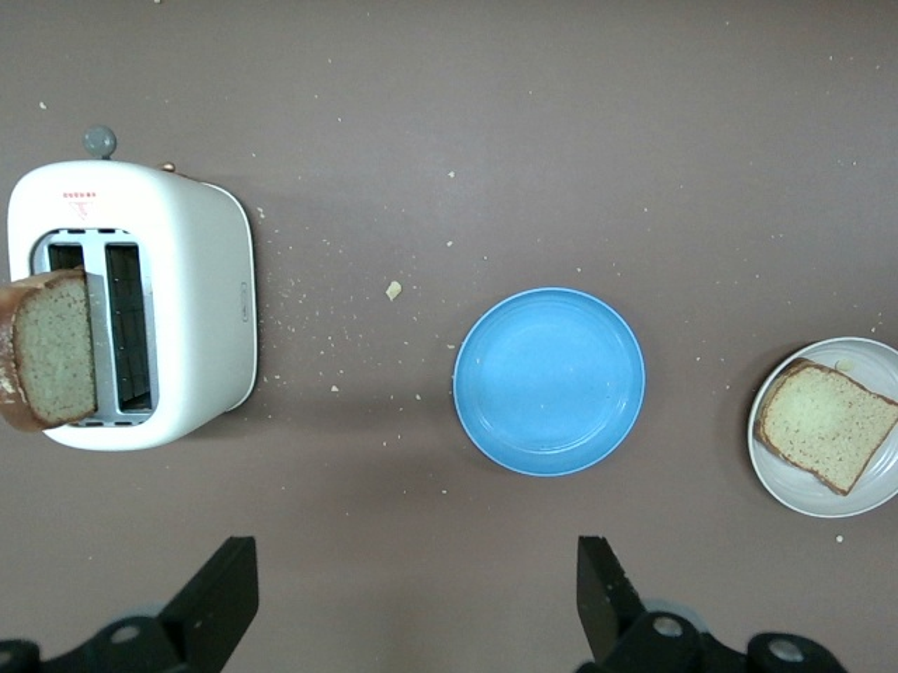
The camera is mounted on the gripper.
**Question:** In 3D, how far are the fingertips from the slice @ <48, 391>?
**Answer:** I estimate 333 mm.

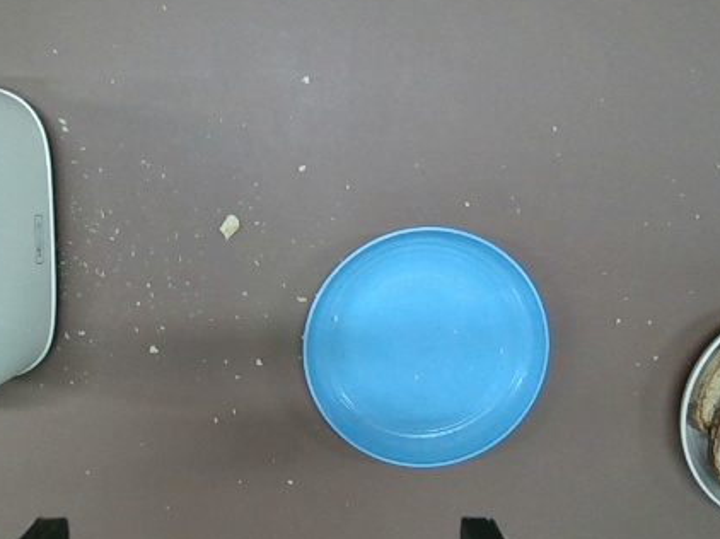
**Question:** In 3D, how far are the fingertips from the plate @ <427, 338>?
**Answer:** I estimate 402 mm.

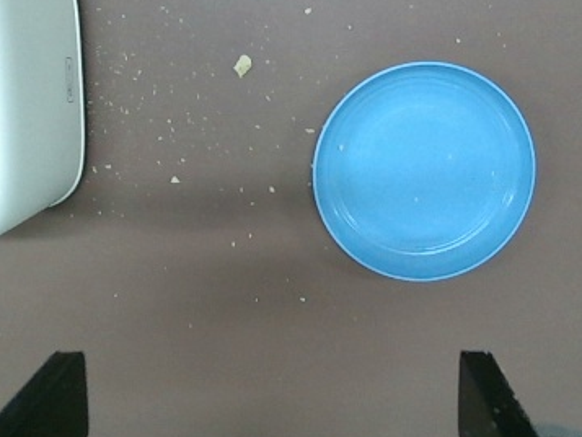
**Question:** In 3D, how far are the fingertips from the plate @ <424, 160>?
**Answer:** I estimate 429 mm.

